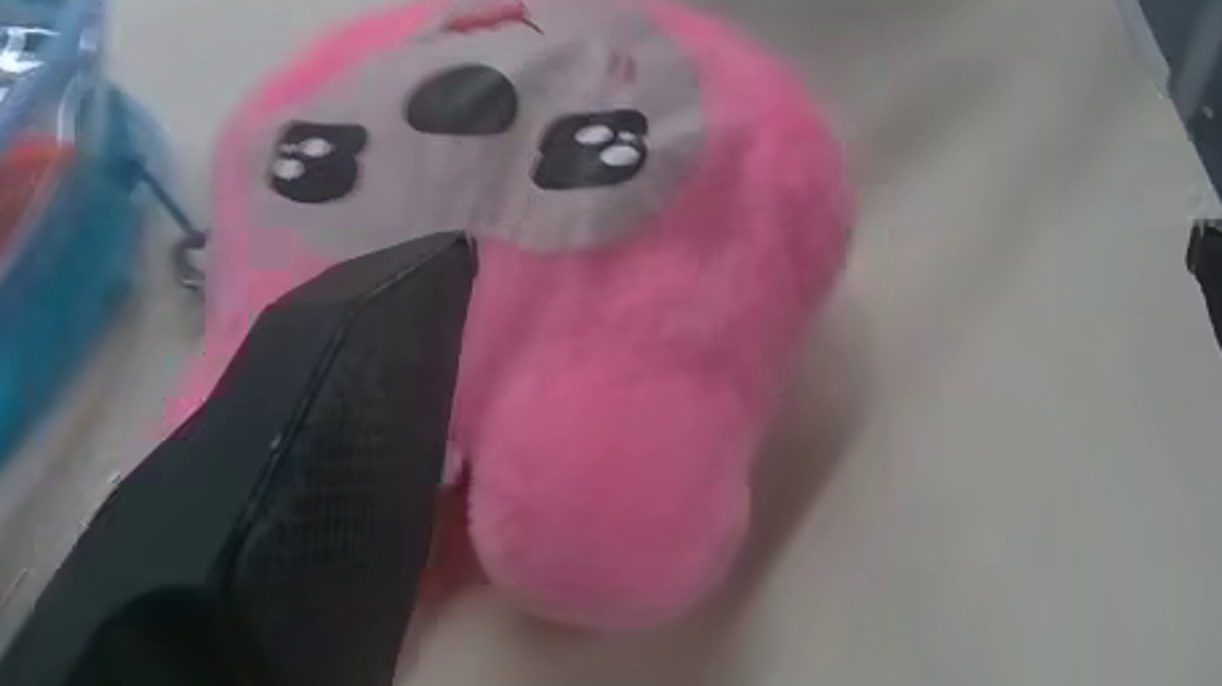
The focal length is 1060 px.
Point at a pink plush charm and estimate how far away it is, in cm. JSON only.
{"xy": [639, 169], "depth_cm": 14.2}
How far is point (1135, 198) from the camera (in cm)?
23.2
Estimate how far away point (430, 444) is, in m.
0.09
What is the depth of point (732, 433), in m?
0.13
